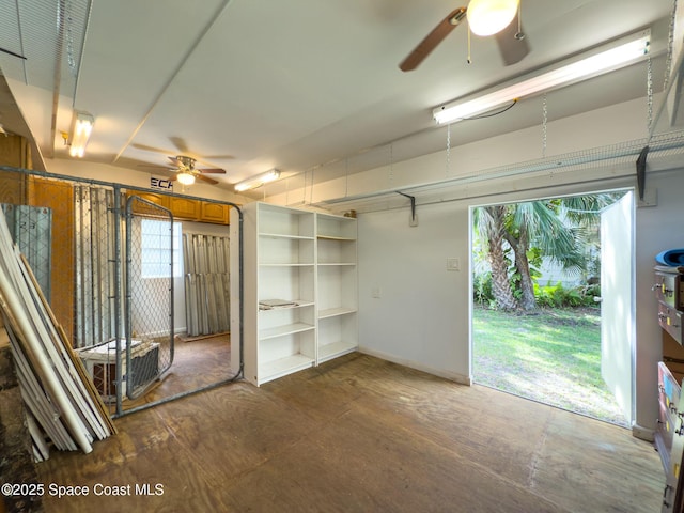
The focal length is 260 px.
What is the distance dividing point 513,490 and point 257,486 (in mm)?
1601

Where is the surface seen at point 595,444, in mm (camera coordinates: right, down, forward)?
(1967, 1454, 2002)

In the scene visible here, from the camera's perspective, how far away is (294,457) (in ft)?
6.09

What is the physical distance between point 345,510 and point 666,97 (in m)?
2.62

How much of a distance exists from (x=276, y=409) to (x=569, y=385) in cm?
328

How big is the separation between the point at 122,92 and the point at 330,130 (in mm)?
1796

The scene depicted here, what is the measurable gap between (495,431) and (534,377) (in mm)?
1471

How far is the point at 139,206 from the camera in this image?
4.24 meters

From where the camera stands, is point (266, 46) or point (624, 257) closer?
point (266, 46)

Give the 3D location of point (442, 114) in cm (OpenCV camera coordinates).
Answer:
(85, -119, 218)

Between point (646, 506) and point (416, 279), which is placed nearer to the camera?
point (646, 506)

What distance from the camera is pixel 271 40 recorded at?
1611 mm

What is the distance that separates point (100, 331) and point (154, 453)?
7.91ft

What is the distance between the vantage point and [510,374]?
3270 millimetres

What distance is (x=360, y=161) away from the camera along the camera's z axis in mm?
3619

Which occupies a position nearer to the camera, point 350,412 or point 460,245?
point 350,412

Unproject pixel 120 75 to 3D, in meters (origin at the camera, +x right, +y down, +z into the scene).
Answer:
(-1.64, -1.34, 1.92)

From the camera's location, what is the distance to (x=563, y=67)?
5.10 feet

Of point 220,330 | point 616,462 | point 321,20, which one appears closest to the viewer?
point 321,20

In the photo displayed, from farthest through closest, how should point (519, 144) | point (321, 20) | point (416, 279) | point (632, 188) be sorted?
point (416, 279) → point (519, 144) → point (632, 188) → point (321, 20)

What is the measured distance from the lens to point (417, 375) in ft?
10.5

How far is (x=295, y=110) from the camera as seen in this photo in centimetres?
237

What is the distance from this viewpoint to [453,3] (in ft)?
4.52
